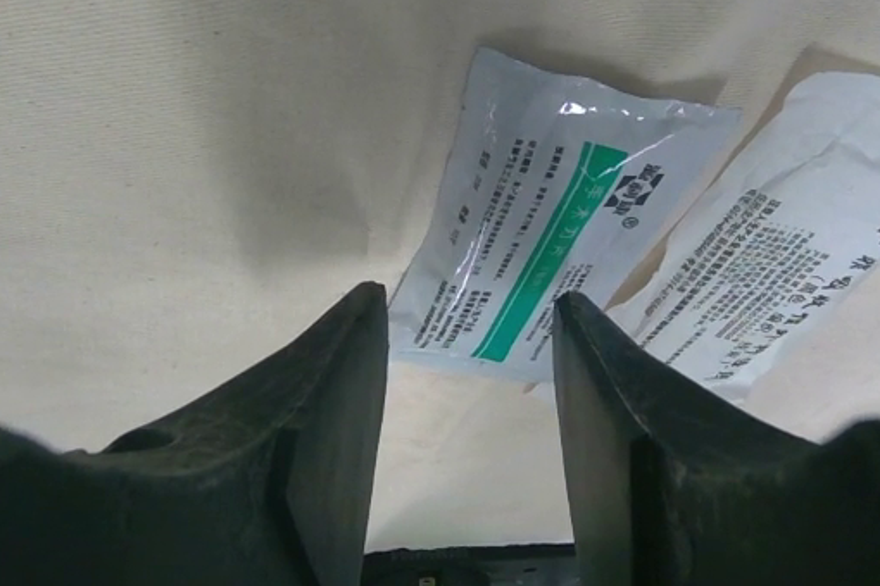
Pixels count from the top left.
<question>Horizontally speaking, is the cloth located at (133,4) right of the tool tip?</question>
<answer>No</answer>
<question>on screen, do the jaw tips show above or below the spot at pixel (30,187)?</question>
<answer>The jaw tips appear below the spot at pixel (30,187) in the 2D image.</answer>
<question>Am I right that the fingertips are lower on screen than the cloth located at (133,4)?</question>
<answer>Yes.</answer>
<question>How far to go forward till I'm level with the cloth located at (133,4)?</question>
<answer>0.7 cm from the fingertips.</answer>
